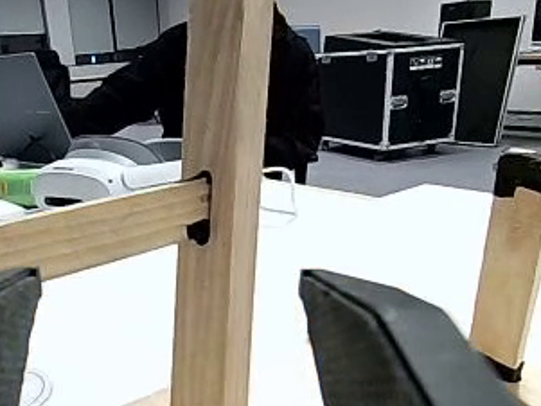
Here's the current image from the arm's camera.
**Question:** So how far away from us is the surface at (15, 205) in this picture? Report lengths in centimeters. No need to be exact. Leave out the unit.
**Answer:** 69

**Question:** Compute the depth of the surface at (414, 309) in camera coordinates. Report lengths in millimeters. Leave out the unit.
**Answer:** 77

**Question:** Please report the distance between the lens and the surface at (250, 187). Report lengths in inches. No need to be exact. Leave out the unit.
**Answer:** 9

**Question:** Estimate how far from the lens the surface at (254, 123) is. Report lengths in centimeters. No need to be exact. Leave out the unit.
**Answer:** 23

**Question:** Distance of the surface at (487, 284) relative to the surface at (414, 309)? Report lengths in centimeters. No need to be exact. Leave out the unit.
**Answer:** 21

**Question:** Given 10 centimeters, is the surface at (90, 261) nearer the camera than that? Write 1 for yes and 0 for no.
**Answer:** 0

